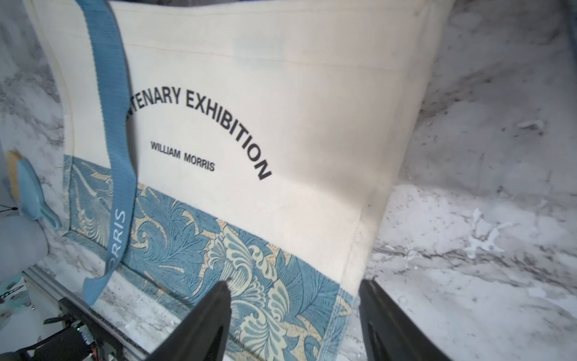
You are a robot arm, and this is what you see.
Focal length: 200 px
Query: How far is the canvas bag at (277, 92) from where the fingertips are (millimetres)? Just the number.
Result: 110
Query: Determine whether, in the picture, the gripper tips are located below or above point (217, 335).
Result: above
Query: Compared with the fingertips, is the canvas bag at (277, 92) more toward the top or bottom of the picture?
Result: top
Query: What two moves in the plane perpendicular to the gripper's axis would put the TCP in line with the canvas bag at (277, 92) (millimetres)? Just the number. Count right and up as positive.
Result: (-9, 76)
